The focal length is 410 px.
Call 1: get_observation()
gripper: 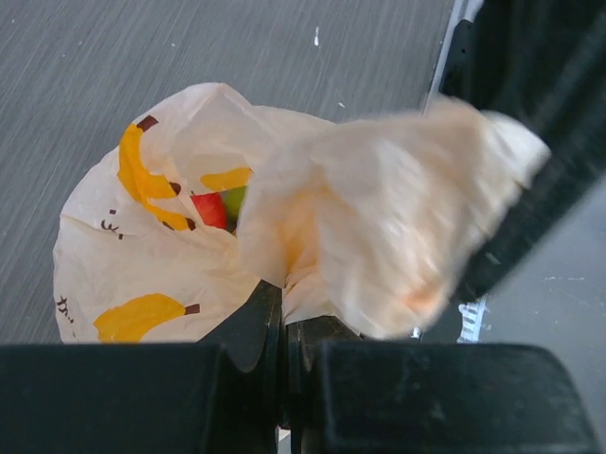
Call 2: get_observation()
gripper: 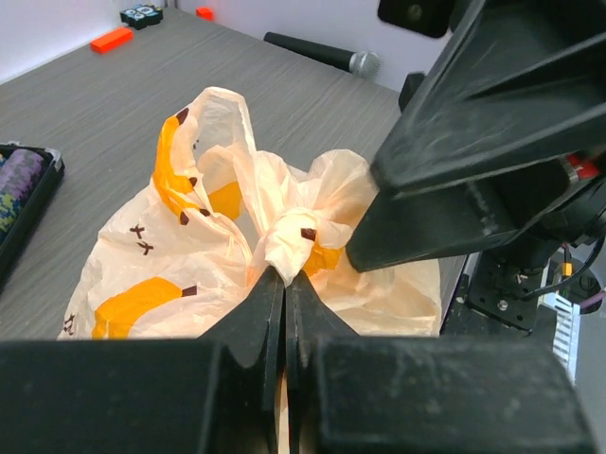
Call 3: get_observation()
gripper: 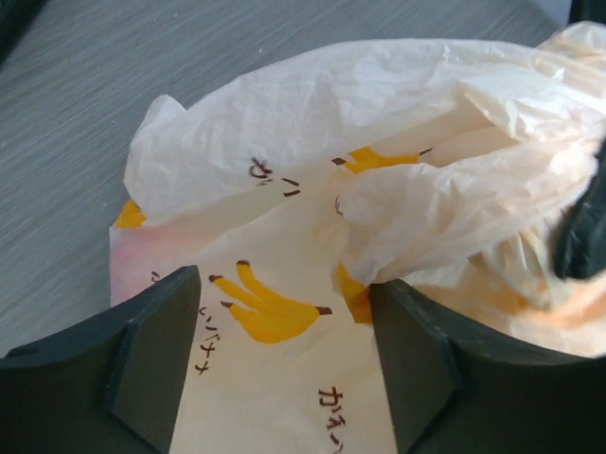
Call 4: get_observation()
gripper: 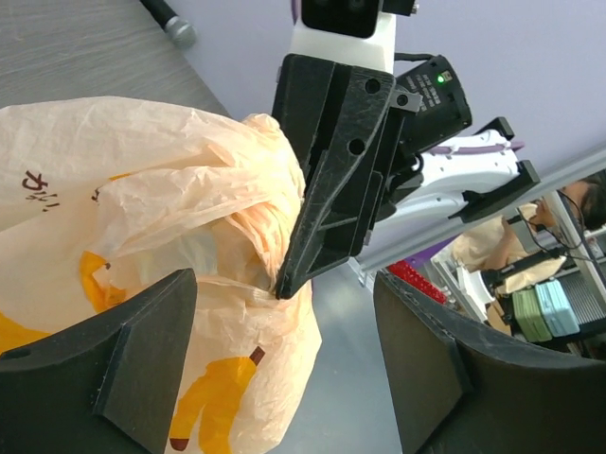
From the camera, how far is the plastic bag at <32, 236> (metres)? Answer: 0.158
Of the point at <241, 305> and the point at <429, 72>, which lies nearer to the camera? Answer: point at <241, 305>
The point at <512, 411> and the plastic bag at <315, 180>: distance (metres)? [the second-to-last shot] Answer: 0.085
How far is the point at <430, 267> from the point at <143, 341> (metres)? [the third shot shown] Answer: 0.073
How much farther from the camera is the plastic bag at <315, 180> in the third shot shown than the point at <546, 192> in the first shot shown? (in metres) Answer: 0.061
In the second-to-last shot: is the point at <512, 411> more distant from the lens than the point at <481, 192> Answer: no
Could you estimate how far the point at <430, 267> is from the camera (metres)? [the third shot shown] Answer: 0.108
